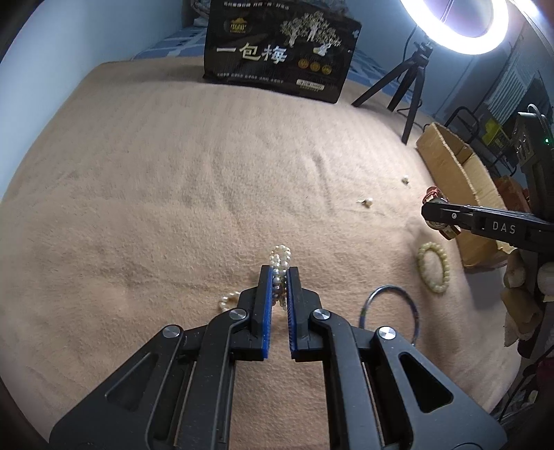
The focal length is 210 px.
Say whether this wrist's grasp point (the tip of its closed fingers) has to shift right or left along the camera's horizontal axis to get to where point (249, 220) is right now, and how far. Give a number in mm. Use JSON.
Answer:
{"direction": "left", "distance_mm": 23}

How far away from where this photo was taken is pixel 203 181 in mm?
182

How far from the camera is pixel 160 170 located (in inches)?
7.01

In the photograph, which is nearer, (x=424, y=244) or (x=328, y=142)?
(x=424, y=244)

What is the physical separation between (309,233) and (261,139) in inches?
4.80

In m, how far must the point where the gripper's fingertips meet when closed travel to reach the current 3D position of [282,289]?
0.01

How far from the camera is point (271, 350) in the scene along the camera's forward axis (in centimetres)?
12.5

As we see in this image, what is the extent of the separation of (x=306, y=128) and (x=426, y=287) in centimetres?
24.1

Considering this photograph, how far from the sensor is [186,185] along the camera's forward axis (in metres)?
0.18

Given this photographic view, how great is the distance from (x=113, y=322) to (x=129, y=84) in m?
0.36

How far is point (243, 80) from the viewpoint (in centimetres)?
29.1

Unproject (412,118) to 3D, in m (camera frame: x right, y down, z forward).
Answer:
(0.248, -0.184, 0.304)

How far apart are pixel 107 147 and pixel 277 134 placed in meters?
0.20

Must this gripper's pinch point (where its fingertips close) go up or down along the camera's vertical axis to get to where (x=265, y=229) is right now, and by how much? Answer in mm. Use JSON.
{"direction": "up", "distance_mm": 26}

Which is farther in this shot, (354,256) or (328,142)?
(328,142)

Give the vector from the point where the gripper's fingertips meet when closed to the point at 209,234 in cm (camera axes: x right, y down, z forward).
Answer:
(-5.2, -2.2, 2.8)

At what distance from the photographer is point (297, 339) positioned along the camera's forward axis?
0.230ft

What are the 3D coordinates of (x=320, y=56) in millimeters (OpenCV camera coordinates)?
(69, -259, 265)

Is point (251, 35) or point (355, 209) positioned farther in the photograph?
point (251, 35)

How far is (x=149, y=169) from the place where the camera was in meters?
0.18

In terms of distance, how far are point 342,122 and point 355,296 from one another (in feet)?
0.84

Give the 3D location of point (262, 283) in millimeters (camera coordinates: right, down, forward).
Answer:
(-7, 32, 101)

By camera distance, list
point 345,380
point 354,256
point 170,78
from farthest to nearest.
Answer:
point 170,78
point 354,256
point 345,380

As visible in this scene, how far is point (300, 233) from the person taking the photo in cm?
17.7

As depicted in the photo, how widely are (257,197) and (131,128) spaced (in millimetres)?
184

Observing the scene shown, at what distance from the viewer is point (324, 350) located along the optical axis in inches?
2.61

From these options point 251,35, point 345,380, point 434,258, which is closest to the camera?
point 345,380
